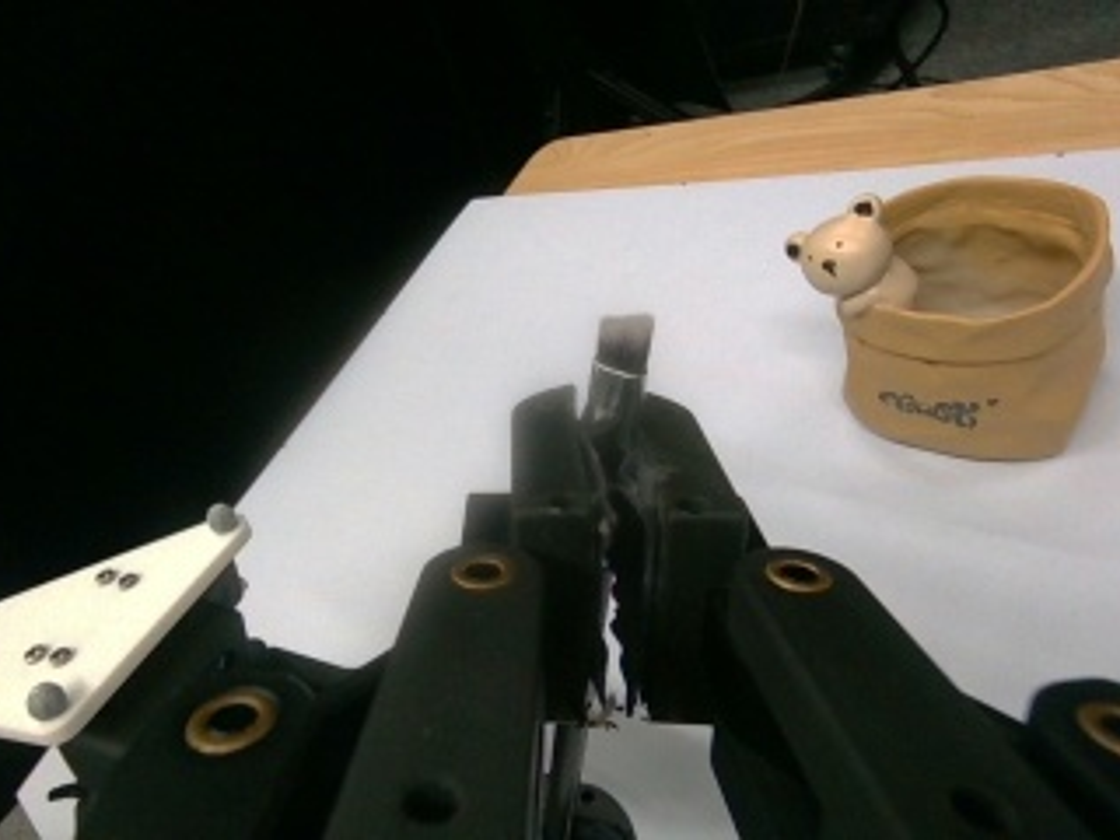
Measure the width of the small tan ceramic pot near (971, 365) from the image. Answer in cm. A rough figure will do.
Approximately 6 cm.
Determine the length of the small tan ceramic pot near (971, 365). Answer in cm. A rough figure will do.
Approximately 9 cm.
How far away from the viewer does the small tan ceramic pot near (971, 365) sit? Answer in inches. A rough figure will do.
Approximately 9 in.
